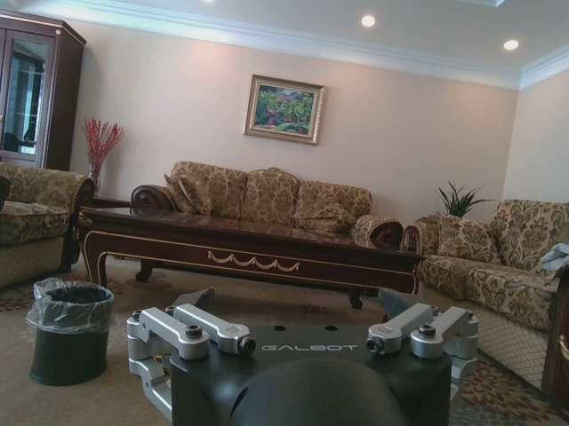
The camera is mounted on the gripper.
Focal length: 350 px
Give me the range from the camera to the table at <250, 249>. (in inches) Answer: about 67.1 inches
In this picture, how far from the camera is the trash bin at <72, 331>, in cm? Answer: about 106.3 centimeters
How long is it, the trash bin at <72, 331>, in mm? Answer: about 342 millimeters
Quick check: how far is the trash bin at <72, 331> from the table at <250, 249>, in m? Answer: about 0.832 meters
